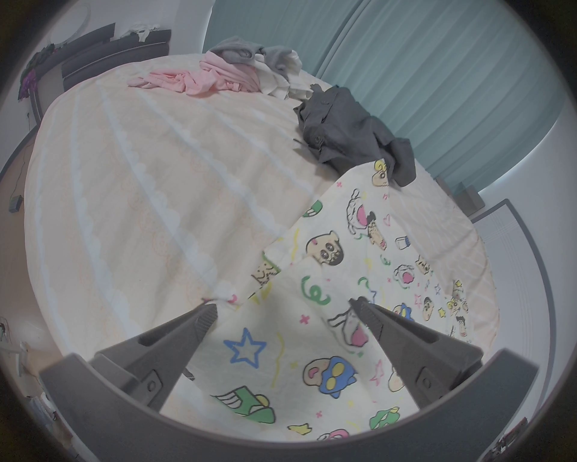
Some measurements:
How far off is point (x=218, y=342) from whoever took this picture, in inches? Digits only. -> 3.3
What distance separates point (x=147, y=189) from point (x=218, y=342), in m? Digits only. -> 0.155
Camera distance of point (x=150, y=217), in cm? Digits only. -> 11.3
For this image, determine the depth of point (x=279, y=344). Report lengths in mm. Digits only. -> 102
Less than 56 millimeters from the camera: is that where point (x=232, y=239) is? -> No
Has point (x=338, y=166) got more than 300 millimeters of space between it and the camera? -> No
